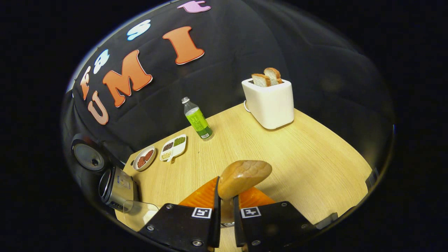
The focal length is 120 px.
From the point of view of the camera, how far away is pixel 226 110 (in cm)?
61.2

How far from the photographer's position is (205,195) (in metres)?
0.092

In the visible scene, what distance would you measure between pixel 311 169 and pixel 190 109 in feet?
1.348

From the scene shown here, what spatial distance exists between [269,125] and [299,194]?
237 mm

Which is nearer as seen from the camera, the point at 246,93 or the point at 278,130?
the point at 278,130

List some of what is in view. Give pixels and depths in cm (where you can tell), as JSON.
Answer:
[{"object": "wooden spoon", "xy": [243, 176], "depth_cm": 7.9}, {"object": "open rice cooker", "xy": [115, 187]}, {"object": "clear glass container", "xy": [140, 210]}, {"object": "table", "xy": [279, 157], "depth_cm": 25.3}, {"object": "round dish", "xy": [144, 158], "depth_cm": 49.8}, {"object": "green bottle", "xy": [198, 120], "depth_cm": 39.2}]

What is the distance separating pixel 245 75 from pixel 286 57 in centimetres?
31.9

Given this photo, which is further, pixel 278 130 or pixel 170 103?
pixel 170 103

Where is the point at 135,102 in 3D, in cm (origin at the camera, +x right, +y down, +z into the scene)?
(-53.9, -18.1, 50.5)

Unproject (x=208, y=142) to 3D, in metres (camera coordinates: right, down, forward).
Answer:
(-0.059, 0.063, 0.430)

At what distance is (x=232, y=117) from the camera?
0.517m

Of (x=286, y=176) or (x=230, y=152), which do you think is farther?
(x=230, y=152)

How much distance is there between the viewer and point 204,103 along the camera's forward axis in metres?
0.612

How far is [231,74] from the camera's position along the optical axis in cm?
54.2

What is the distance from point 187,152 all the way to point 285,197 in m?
0.389

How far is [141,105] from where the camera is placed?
530 millimetres

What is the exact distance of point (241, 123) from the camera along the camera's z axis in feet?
1.471

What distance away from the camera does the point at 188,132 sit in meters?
0.575
